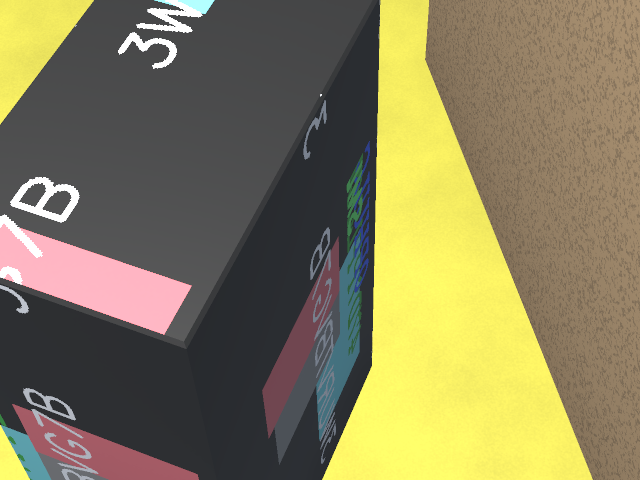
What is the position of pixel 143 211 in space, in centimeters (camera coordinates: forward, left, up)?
(21.5, 3.3, 0.5)

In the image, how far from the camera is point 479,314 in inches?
15.34

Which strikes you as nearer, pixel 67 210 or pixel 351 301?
pixel 67 210

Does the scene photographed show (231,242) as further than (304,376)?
No

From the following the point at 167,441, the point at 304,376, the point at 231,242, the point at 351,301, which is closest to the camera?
the point at 231,242

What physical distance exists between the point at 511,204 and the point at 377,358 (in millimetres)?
68

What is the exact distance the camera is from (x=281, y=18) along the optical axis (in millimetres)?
244

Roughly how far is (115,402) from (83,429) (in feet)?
0.077

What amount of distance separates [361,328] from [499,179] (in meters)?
0.083

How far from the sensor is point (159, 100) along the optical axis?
0.231 m

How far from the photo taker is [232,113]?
0.750 ft

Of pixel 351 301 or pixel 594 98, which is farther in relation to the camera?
pixel 351 301

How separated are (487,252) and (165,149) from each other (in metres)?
0.203

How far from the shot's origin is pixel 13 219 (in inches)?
8.44

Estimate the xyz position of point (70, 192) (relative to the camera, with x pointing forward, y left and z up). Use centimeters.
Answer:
(21.8, 4.7, 0.9)

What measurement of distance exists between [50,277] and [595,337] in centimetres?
17.4

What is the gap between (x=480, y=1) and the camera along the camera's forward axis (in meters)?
0.370

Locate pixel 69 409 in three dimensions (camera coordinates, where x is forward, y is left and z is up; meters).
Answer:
(0.243, 0.053, -0.036)

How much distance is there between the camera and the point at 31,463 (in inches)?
11.10

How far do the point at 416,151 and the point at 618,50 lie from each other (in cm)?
16.7

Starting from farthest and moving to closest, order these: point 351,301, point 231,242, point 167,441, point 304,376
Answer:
1. point 351,301
2. point 304,376
3. point 167,441
4. point 231,242

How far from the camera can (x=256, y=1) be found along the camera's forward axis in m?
0.248

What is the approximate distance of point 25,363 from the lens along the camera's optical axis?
0.762 ft
